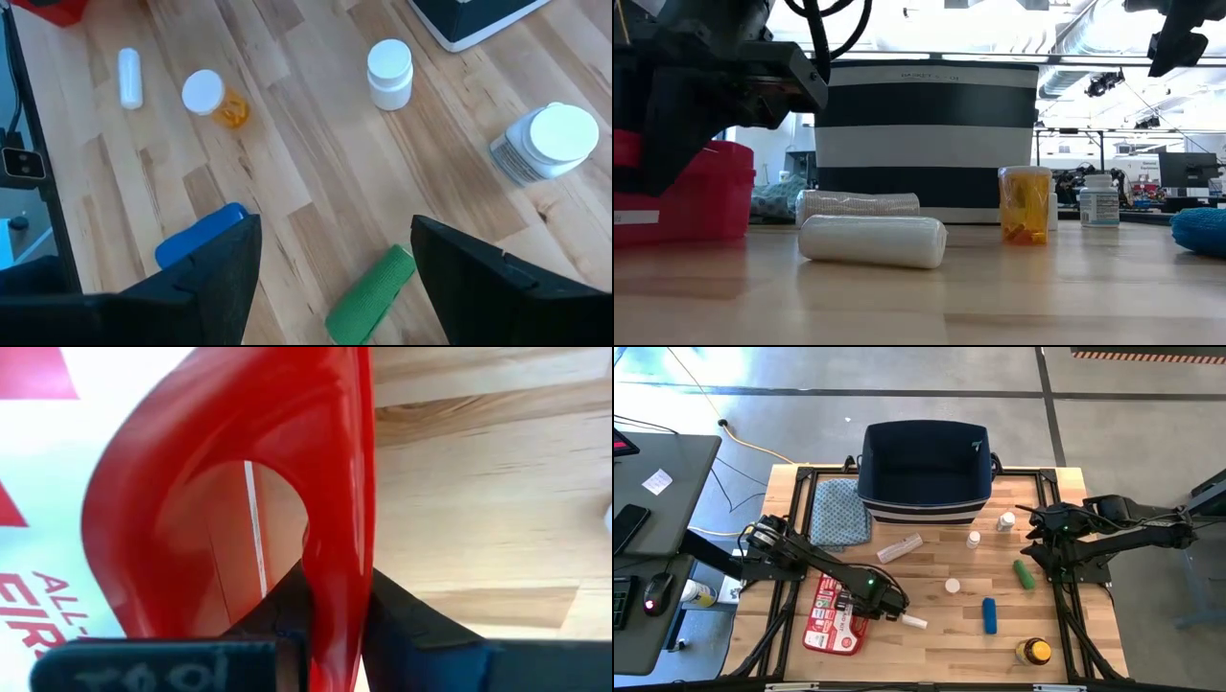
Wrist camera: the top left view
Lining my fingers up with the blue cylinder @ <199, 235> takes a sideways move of 13.1 centimeters to the left.
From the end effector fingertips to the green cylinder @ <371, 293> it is 19.3 centimeters.
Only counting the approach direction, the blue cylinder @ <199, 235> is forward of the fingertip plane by 19.0 centimeters.
